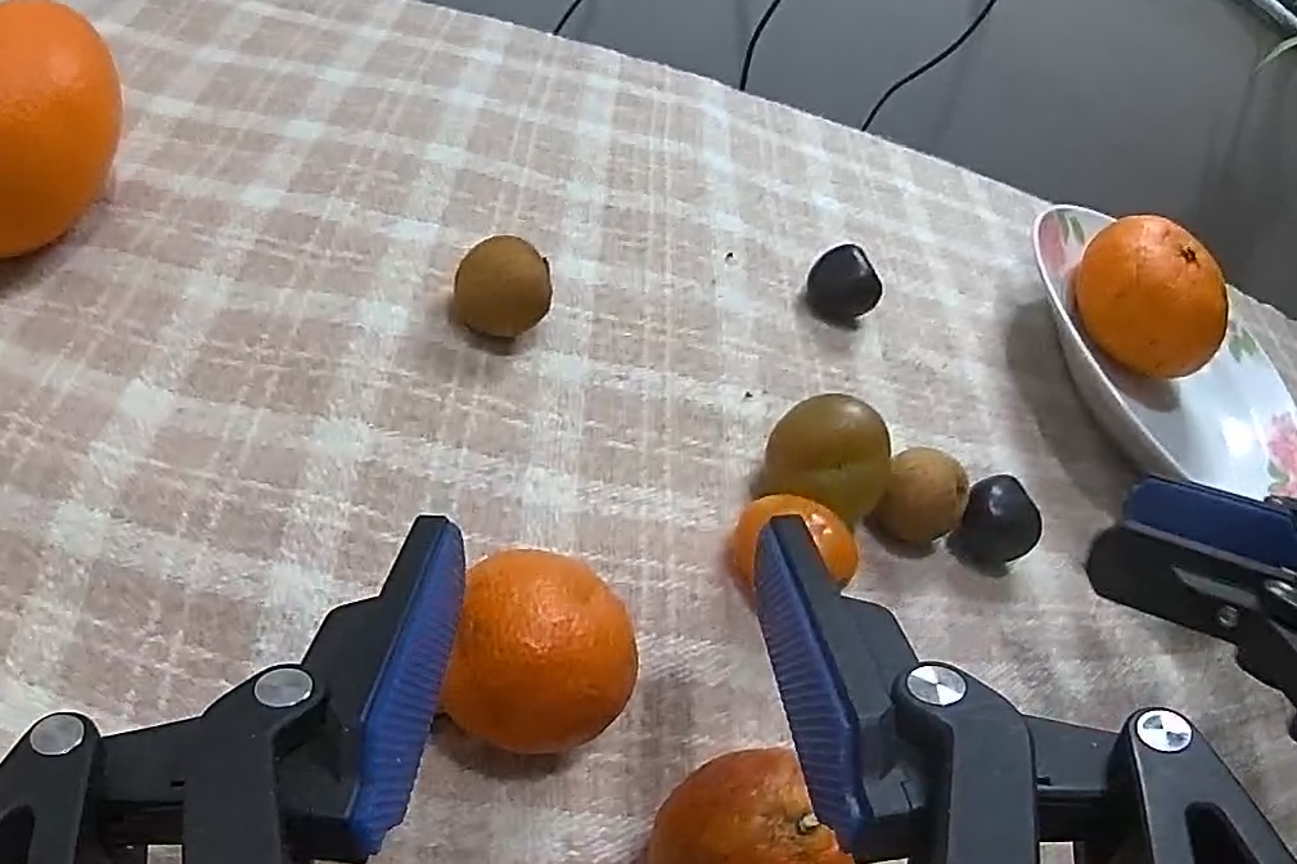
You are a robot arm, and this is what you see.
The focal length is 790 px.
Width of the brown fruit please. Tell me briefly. Approximately 1.0 in.
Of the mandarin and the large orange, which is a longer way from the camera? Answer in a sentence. The large orange is further.
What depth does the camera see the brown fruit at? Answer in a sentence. I'd estimate 7.5 in.
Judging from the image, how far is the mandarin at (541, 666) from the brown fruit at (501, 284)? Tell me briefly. Approximately 3.9 in.
